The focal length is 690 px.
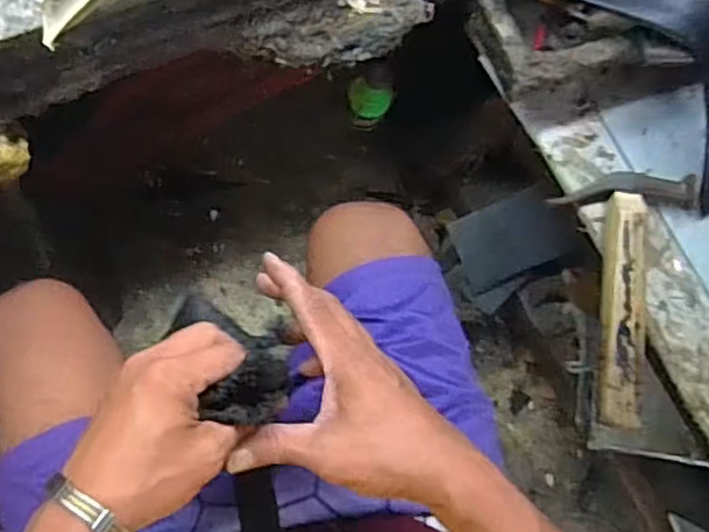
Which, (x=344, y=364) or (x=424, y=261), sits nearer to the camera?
(x=344, y=364)

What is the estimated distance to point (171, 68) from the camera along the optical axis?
1045 millimetres

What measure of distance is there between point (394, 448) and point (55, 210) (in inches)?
30.92

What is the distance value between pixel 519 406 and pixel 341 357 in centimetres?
76.3

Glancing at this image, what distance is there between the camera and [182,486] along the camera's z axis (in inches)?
15.64

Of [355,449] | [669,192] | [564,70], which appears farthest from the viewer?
[669,192]

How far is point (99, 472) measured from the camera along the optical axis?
37.4 centimetres

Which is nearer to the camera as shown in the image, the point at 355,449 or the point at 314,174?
the point at 355,449

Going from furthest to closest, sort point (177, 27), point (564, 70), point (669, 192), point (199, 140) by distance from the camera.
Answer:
point (199, 140) → point (669, 192) → point (564, 70) → point (177, 27)

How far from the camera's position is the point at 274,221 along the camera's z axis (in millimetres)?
1139

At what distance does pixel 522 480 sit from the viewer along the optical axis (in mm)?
1141

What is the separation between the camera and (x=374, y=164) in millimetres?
1143

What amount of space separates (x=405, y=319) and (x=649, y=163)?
28.5 centimetres

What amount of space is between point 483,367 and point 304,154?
1.450 feet

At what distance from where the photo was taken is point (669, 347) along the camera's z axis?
0.68 metres

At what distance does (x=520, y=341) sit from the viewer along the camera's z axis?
3.654 feet

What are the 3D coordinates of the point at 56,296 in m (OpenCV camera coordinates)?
(-0.291, 0.030, 0.646)

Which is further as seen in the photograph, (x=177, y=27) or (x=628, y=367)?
(x=628, y=367)

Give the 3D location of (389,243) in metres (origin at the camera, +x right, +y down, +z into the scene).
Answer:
(0.031, -0.023, 0.678)

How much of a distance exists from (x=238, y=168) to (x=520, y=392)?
565mm

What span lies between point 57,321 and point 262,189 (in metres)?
0.55

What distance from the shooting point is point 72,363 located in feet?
2.02

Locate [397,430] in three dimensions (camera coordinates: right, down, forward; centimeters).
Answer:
(2.3, 9.6, 43.1)
